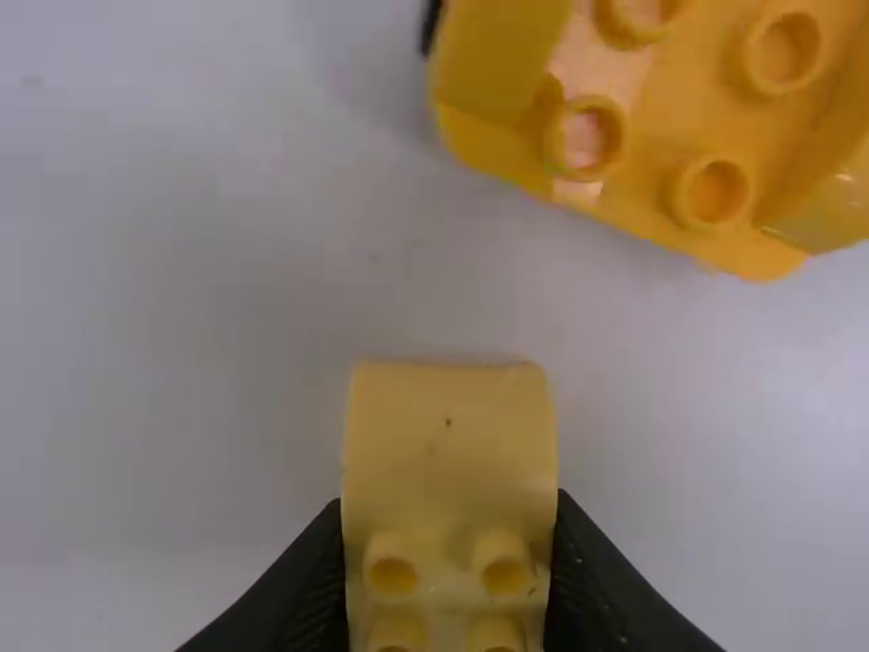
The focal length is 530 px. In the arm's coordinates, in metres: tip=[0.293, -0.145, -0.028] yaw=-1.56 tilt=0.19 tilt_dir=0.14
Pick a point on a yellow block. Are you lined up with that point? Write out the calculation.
Yellow block: at (451, 482)
Going straight down, the gripper lands at: (448, 523)
Error right in the image ≈ 0.001 m
Error up in the image ≈ 0.018 m
Image right, in the arm's axes = (cos(yaw), sin(yaw)) = (cos(-1.56), sin(-1.56)) = (0.011, -1.000)
Image up, in the arm's axes = (-sin(yaw), cos(yaw)) = (1.000, 0.011)
Move = error right × image right + error up × image up = 0.001 × (0.011, -1.000) + 0.018 × (1.000, 0.011) = (0.018, -0.001) m
Target = tip + move = (0.293, -0.145) + (0.018, -0.001) = (0.311, -0.146) m
Distance to move = √(0.018² + (-0.001)²) = 0.018 m
Lined up (within 0.02 m)? 0.018 < 0.02, so yes
